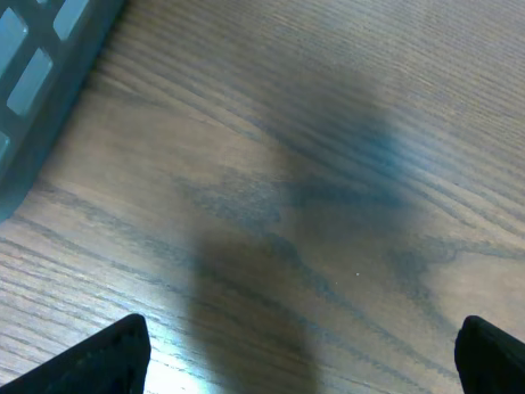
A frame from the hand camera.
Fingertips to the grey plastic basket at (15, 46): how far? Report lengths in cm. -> 14.1
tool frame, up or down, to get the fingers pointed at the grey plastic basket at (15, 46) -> up
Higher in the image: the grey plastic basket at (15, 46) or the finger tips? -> the grey plastic basket at (15, 46)
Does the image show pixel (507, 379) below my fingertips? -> yes
